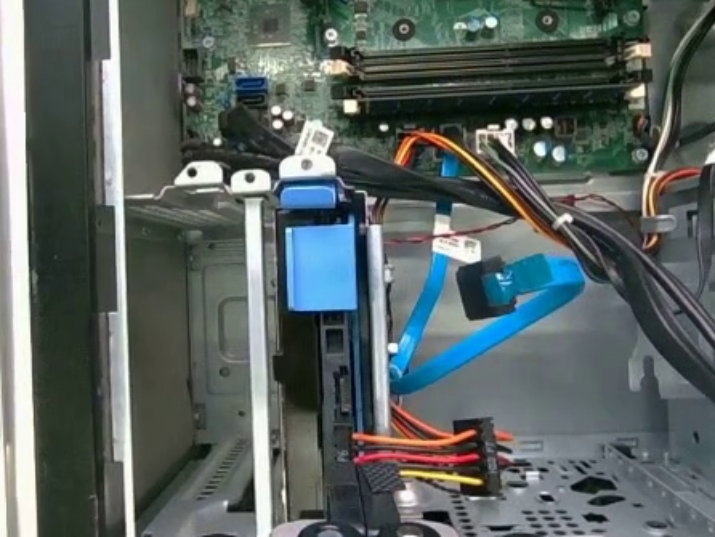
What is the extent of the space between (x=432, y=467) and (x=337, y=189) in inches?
3.54

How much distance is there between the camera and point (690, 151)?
1.127 feet

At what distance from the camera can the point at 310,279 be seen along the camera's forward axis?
0.196m

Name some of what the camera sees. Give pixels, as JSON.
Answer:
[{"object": "blue flat cable", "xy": [513, 297]}]

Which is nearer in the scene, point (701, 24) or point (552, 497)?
point (552, 497)

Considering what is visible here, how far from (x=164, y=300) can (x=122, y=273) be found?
0.121 m

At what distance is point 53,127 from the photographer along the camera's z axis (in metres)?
0.179

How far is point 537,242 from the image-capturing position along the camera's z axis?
1.163ft

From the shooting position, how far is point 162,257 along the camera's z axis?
0.998 ft

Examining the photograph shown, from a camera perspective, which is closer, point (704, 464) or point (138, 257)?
point (138, 257)

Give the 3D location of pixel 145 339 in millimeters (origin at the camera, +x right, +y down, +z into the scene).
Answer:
(-91, 30, 267)

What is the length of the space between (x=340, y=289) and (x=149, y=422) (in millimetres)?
121

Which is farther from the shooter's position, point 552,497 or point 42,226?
point 552,497

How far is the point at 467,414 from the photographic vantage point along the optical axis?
354 mm

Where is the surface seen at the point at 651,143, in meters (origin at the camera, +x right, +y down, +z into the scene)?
(0.148, -0.064, 0.328)

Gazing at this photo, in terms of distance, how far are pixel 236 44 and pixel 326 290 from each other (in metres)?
0.197

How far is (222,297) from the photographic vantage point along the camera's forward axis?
35.1cm

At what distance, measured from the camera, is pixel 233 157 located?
0.283 m
